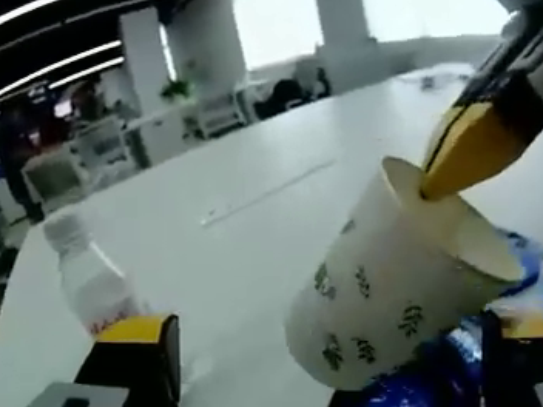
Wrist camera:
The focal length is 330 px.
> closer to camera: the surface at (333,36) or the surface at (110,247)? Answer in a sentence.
The surface at (110,247) is closer to the camera.
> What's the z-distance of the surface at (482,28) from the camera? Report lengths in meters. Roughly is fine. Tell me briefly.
Around 1.7 m.
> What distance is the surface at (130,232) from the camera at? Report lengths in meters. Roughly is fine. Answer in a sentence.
It's roughly 0.6 m from the lens.
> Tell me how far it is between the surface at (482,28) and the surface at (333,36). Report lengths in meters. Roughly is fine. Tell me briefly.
Somewhere around 1.5 m.
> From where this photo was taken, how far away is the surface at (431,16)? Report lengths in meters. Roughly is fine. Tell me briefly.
Somewhere near 2.0 m.
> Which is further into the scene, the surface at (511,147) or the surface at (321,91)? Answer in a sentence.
The surface at (321,91) lies farther out.
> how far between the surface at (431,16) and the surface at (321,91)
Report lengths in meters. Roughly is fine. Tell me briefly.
About 1.2 m apart.
